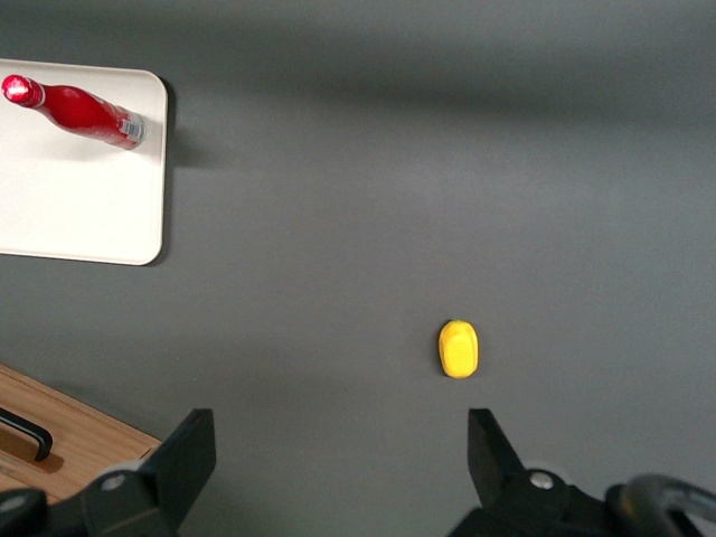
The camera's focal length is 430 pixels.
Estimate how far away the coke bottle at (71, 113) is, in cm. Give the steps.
Physical size ≈ 4.9 cm
Edge pixels: (64, 129), (82, 89)
Apparent size = √((82 - 64)² + (129 - 89)²) = 44 px
Depth = focal length · physical size / apparent size = 430 · 4.9 / 44 = 47.9 cm
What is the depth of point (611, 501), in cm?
9.2
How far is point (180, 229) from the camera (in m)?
0.604
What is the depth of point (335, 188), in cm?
59.3
